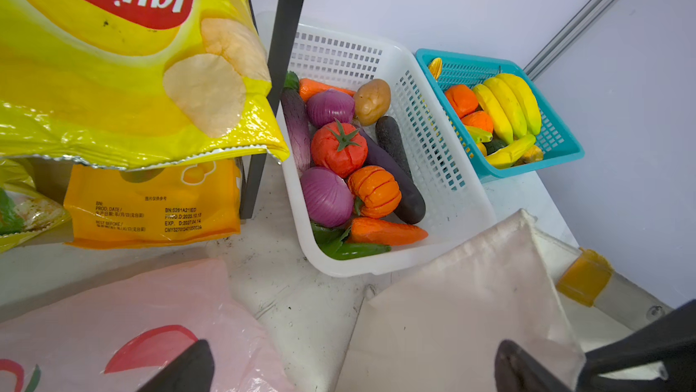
[INFO] lateral gap from the jaws to the chip packet located at (94, 72): Left: 12 cm
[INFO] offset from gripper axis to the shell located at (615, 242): Not in the image
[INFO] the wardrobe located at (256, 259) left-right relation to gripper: Not in view
